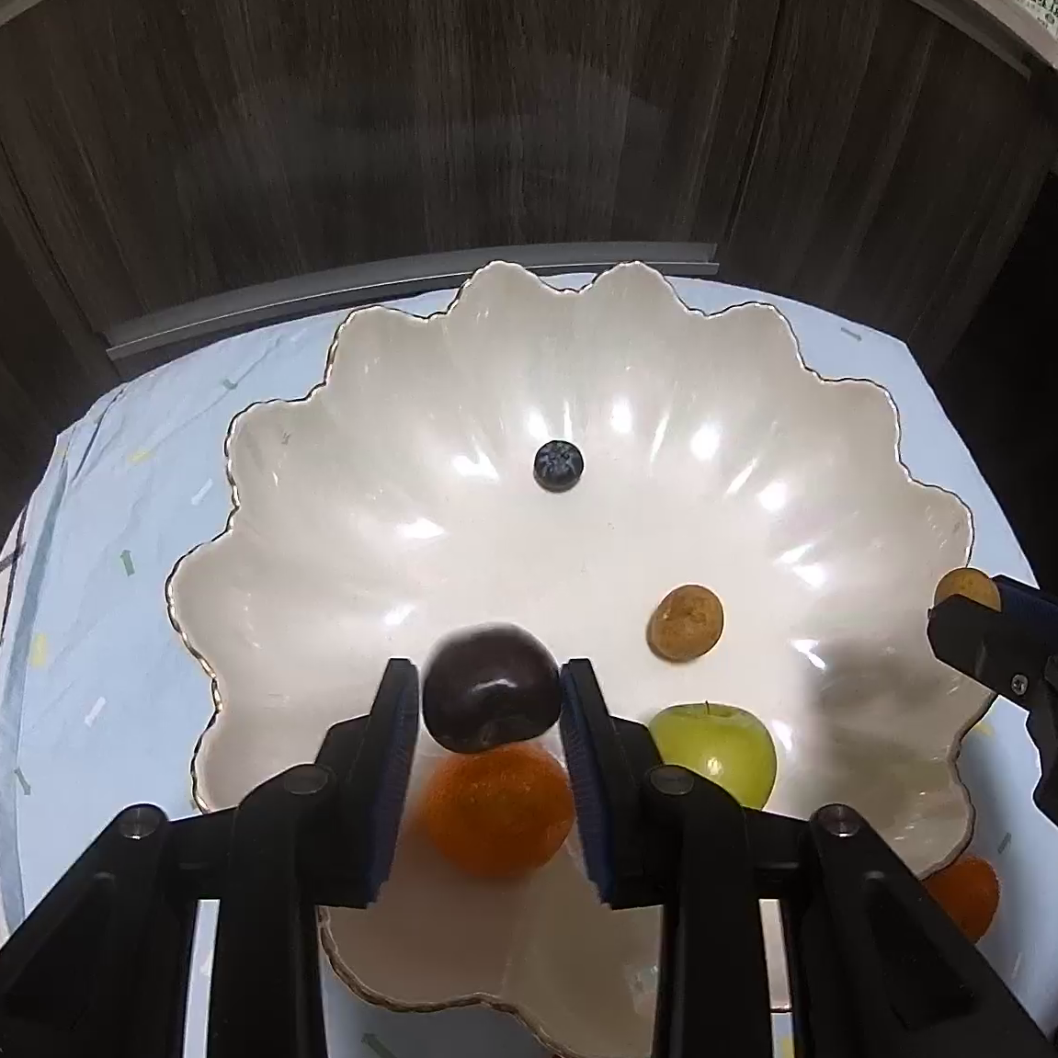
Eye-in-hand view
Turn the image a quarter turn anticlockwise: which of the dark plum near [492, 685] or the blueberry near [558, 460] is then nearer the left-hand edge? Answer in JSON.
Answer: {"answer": "the blueberry"}
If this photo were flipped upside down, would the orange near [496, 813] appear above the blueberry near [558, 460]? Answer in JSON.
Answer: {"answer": "yes"}
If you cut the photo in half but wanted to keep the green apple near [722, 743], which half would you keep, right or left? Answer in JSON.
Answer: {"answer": "right"}
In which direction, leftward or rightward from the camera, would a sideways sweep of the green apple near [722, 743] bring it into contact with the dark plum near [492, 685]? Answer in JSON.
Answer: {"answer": "leftward"}
